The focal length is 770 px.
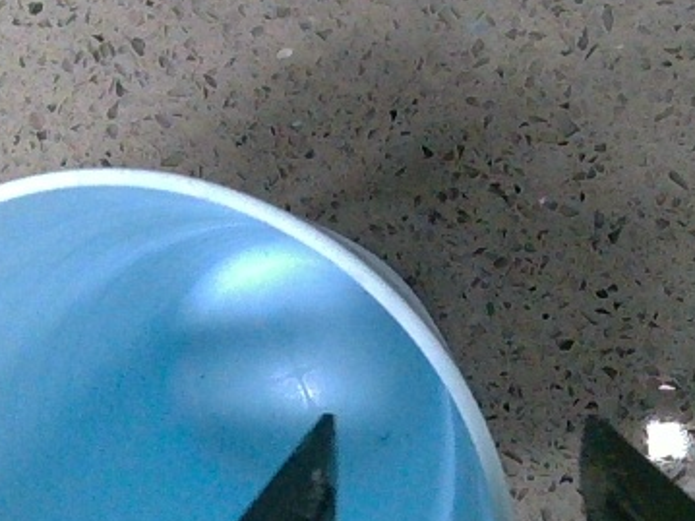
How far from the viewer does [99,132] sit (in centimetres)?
16.0

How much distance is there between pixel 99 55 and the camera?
15.9 cm

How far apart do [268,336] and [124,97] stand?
57mm

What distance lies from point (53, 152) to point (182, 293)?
43 millimetres

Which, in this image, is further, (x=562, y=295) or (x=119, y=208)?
(x=562, y=295)

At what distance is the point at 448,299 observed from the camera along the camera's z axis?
0.149 metres

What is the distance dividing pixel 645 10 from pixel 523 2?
0.074ft

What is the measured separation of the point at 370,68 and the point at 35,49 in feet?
0.230

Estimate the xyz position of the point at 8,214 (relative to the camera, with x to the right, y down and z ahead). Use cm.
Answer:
(-3.4, -0.5, 7.8)

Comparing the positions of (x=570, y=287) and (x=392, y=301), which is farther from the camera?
(x=570, y=287)

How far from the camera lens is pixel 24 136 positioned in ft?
0.534

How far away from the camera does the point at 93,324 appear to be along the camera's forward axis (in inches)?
4.99

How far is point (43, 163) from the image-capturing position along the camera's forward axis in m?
0.162

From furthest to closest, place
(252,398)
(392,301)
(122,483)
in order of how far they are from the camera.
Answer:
(252,398) > (122,483) > (392,301)

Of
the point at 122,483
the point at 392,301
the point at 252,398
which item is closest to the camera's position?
the point at 392,301

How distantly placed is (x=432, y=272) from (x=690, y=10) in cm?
6.8

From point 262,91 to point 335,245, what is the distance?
0.091m

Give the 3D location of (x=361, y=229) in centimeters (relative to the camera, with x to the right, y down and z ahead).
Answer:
(0.3, -0.6, 15.2)

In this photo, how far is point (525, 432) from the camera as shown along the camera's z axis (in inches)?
5.83

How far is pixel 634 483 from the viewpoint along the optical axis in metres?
0.083

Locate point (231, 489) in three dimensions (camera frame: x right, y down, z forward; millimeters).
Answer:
(-23, 45, 153)

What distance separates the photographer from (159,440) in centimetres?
14.8

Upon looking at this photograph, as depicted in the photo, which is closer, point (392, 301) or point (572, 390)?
point (392, 301)
